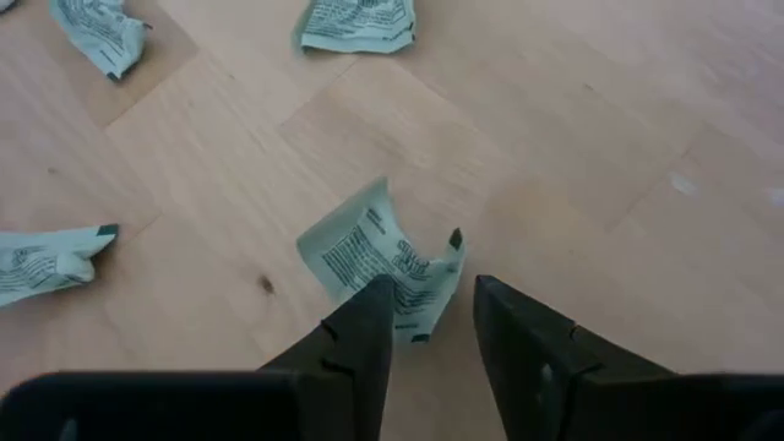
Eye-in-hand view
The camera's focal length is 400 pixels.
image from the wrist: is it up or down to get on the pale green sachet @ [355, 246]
It's up.
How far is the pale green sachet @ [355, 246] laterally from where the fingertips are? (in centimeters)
About 2.1 cm left.
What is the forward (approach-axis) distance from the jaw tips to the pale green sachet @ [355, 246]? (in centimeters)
Something like 0.6 cm.
